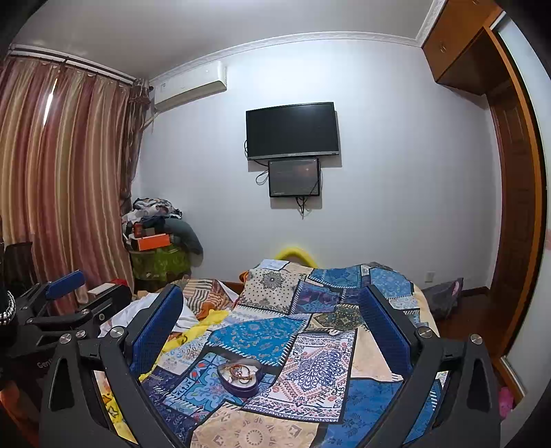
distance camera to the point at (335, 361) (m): 0.378
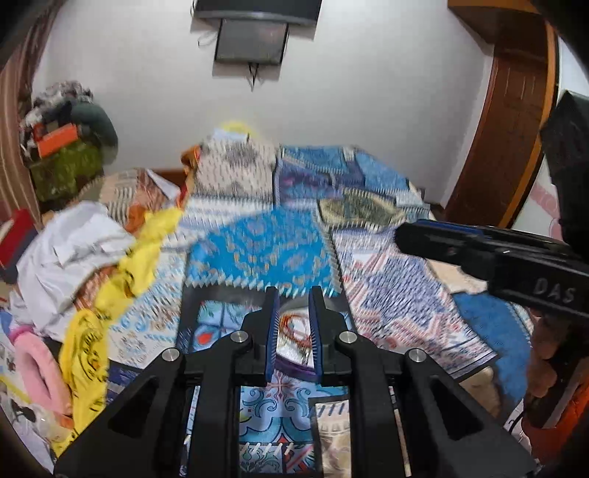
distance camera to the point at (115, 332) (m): 0.216
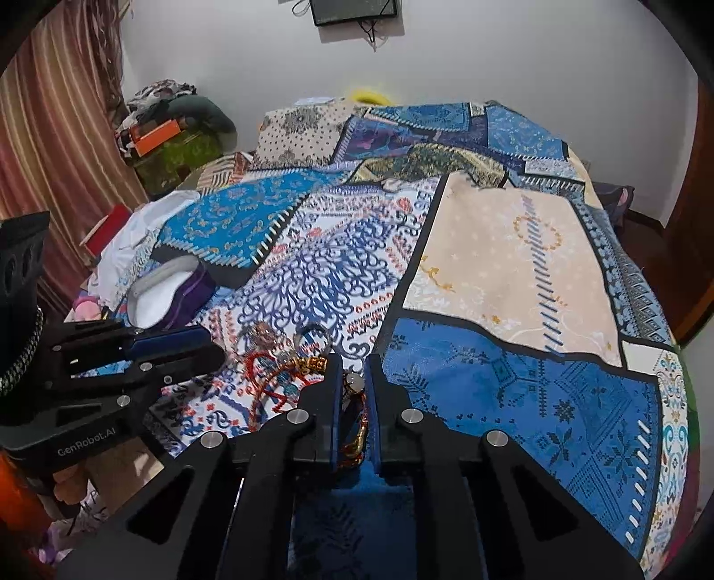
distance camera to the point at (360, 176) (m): 0.401
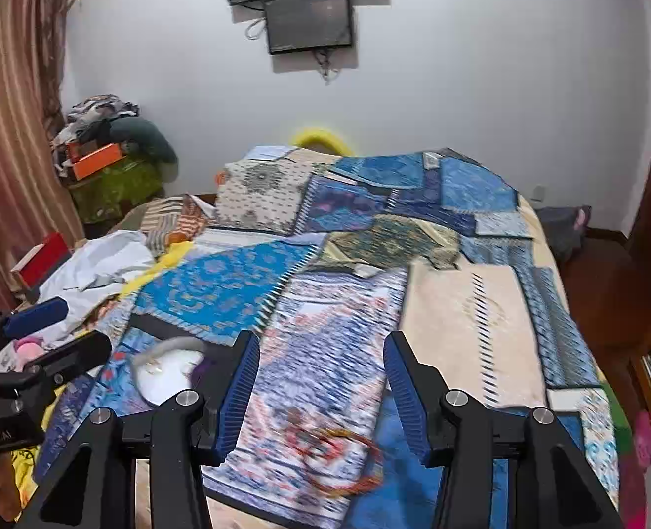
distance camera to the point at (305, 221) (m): 0.690
